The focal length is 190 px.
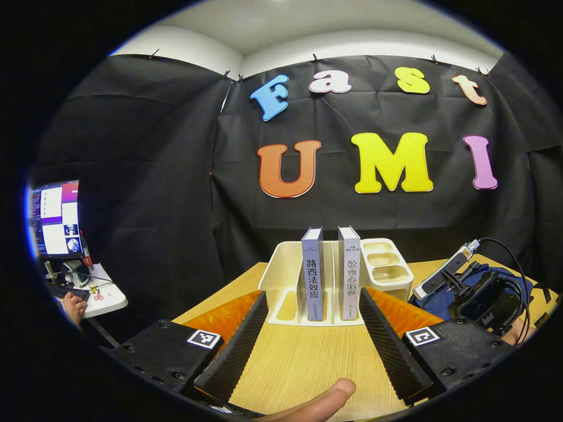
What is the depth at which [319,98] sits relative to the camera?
2.516 ft

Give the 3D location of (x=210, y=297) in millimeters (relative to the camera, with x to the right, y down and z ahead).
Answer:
(-232, 299, 492)

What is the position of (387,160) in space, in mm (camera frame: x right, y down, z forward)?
(432, -244, 649)

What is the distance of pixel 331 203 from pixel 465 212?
0.616 metres

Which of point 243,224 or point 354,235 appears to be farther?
point 243,224

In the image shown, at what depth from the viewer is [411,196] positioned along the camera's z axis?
611 mm

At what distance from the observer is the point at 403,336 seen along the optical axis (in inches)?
2.25

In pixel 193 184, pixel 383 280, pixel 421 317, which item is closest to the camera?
pixel 421 317

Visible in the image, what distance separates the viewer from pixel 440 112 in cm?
51.4

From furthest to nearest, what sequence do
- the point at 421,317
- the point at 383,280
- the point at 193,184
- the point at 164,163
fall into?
1. the point at 193,184
2. the point at 164,163
3. the point at 383,280
4. the point at 421,317

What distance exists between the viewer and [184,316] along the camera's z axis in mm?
366

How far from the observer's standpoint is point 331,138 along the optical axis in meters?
0.754

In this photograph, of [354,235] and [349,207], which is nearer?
[354,235]

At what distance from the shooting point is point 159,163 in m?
0.673

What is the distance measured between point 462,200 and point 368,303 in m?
0.790

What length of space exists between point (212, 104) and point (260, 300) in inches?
45.63

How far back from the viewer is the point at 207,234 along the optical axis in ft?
2.849

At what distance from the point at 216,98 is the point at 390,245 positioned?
4.037 ft

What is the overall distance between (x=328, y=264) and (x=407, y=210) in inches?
16.47

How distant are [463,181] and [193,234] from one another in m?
1.243

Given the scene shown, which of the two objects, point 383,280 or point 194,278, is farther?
point 194,278

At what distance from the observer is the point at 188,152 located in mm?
793

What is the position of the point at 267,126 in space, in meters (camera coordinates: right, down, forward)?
(-0.085, -0.484, 0.852)
